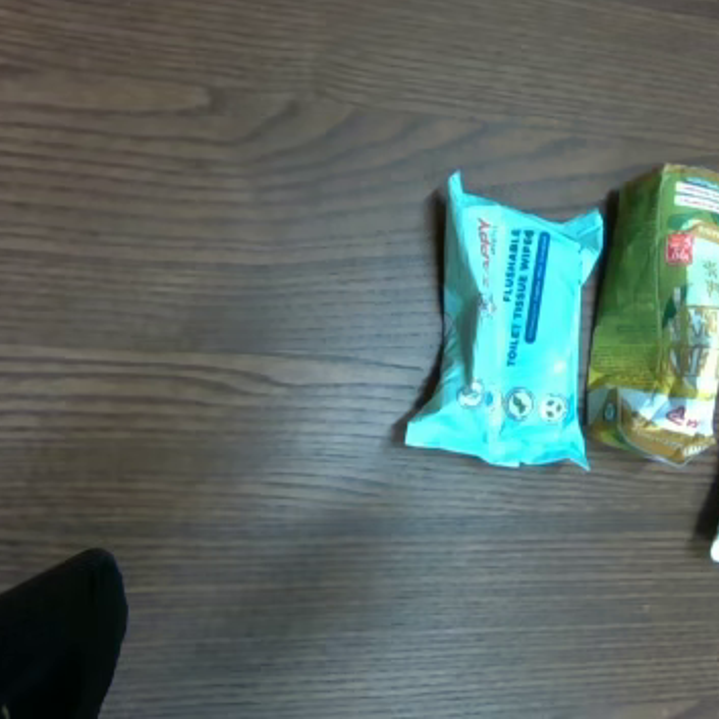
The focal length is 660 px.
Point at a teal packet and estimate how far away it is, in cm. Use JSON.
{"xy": [500, 414], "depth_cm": 28.3}
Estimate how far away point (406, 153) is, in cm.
32.0
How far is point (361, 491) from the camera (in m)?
0.295
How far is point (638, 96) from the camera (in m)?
0.357
